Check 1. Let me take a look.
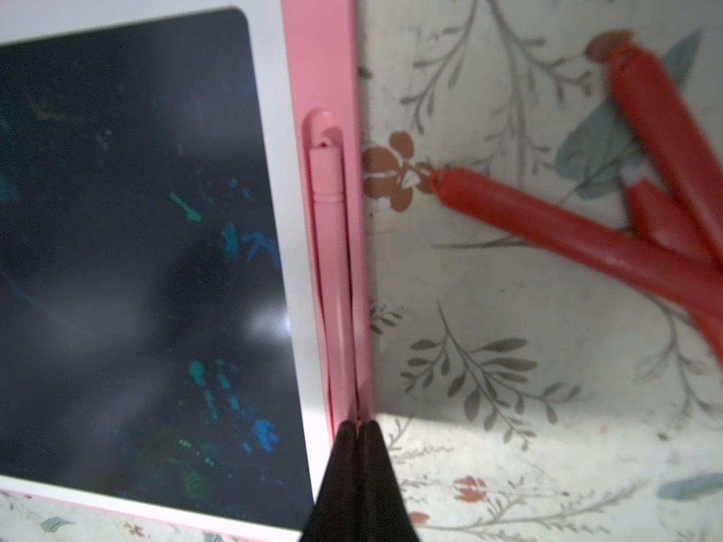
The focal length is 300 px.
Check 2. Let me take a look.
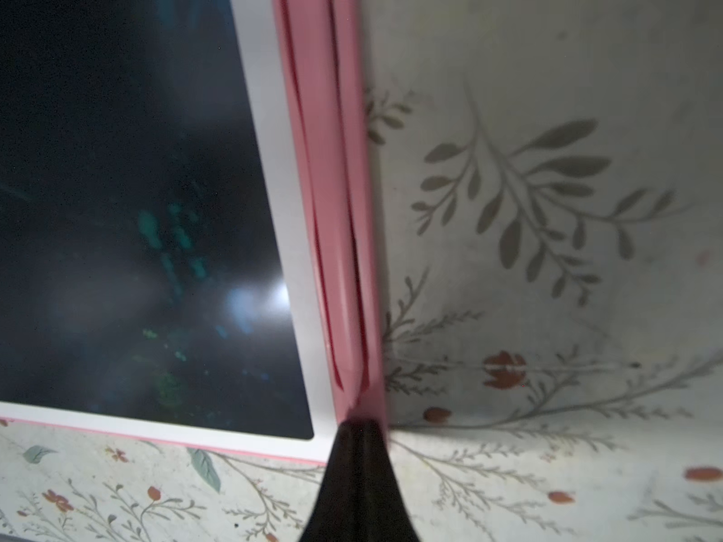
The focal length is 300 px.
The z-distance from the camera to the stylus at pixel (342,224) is 2.9 inches.
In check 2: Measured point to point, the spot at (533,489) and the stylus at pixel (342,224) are 3.9 inches apart.
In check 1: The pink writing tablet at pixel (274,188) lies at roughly 3.1 inches from the camera.
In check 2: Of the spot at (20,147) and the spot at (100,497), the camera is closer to the spot at (20,147).
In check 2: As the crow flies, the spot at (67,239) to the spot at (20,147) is 1.0 inches.
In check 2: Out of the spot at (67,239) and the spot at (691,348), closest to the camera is the spot at (691,348).
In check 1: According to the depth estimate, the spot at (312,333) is 3.7 inches from the camera.
